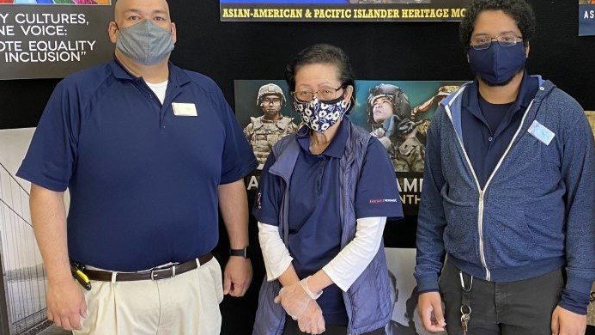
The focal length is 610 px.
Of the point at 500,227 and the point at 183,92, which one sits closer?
the point at 500,227

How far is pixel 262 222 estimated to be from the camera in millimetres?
2215

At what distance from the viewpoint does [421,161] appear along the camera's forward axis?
2.60 meters

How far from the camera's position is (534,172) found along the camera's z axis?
74.9 inches

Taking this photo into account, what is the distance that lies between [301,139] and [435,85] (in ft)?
2.29

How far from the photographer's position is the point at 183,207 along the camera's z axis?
2.27 meters

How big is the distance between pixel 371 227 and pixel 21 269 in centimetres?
159

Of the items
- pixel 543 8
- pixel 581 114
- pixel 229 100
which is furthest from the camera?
pixel 229 100

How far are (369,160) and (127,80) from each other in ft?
2.94

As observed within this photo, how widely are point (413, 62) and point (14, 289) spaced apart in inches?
75.9

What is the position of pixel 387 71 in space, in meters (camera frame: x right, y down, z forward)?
(0.39, -0.41, 2.58)

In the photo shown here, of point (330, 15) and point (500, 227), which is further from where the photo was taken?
point (330, 15)

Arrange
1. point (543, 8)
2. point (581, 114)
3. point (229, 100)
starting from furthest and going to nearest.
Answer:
1. point (229, 100)
2. point (543, 8)
3. point (581, 114)

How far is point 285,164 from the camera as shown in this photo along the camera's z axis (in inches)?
85.1

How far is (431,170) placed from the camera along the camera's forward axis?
216 cm

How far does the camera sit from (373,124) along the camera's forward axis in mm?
2621

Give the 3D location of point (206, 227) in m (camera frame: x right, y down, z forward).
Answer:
(-0.33, 0.22, 2.35)

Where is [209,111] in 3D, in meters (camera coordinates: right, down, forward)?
(-0.32, -0.21, 2.35)

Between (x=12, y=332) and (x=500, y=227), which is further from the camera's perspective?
(x=12, y=332)

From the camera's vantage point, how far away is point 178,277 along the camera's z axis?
2.35 meters

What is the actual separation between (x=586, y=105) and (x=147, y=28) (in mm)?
1682

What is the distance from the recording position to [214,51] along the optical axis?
108 inches

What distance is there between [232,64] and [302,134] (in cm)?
71
